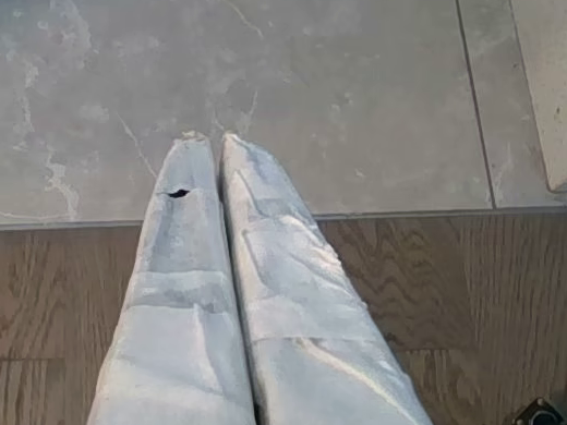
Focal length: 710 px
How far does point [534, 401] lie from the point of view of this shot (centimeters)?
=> 70.4
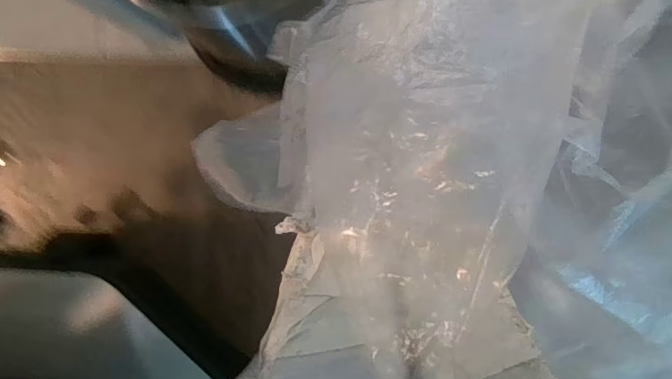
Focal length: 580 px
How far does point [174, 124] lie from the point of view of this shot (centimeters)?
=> 71.3
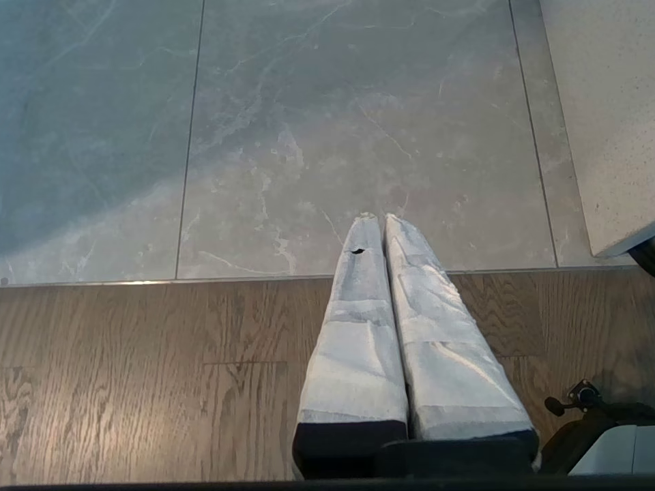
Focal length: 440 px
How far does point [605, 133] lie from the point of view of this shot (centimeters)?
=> 64.6
